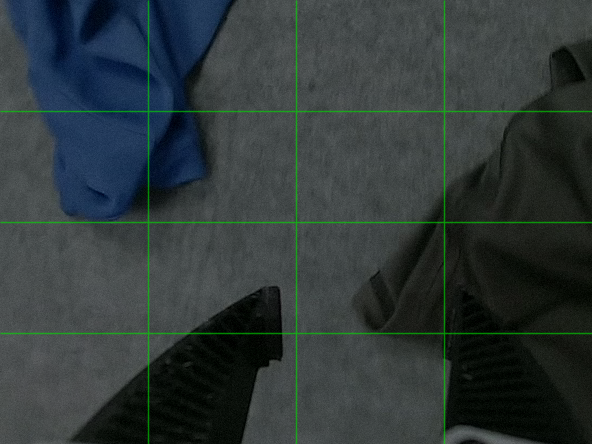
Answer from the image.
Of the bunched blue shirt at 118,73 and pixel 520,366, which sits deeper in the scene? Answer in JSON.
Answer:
{"value": "bunched blue shirt at 118,73"}
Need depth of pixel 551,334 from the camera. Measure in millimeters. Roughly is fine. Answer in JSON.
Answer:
{"value_mm": 232}
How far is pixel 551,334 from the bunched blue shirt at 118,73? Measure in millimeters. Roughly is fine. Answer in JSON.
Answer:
{"value_mm": 244}
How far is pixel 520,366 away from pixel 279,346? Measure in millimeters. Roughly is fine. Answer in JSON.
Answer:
{"value_mm": 57}
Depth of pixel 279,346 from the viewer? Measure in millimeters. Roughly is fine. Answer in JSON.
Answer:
{"value_mm": 126}
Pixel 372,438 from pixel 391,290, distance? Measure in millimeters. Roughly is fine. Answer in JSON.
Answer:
{"value_mm": 75}
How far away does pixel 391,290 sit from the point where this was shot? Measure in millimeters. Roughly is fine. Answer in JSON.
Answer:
{"value_mm": 239}
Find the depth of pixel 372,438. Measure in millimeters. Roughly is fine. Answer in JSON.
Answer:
{"value_mm": 246}
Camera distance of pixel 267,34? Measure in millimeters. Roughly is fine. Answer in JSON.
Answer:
{"value_mm": 267}
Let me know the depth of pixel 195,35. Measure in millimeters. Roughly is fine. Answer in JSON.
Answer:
{"value_mm": 269}
